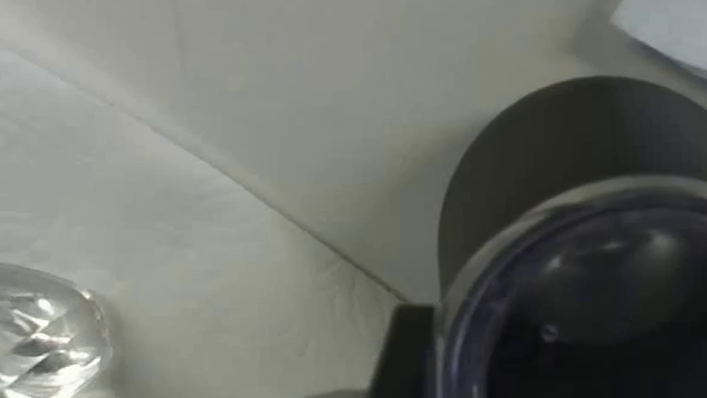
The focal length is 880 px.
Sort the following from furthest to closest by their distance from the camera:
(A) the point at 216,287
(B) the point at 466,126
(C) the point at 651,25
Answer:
(A) the point at 216,287
(B) the point at 466,126
(C) the point at 651,25

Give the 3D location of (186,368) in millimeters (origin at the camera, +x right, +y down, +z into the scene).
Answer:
(-56, 58, 310)

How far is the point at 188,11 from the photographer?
27.1 cm

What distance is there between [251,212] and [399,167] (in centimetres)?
4.9

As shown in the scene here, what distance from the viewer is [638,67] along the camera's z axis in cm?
25.6

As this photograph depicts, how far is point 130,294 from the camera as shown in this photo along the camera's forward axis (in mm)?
303

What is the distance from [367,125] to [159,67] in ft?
0.207

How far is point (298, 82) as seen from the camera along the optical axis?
0.273 meters

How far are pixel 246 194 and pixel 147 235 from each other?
0.035 meters

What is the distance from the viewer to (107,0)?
0.896ft

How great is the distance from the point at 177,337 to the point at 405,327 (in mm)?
176

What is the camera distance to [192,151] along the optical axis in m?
0.285

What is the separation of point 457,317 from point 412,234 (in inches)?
4.78

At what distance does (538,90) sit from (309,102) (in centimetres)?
7.0

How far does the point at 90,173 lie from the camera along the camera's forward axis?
0.946 feet

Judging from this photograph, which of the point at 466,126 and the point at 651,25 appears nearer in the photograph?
the point at 651,25

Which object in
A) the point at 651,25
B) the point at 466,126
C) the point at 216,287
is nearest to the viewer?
the point at 651,25

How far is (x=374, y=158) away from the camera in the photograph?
10.93 inches

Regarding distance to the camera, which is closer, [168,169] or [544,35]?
[544,35]

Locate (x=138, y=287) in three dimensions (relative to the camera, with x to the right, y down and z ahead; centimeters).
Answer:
(-6.9, 2.9, 30.1)

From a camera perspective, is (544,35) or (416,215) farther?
(416,215)

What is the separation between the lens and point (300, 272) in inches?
11.49

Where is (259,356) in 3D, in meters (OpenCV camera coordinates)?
(-0.031, 0.053, 0.305)
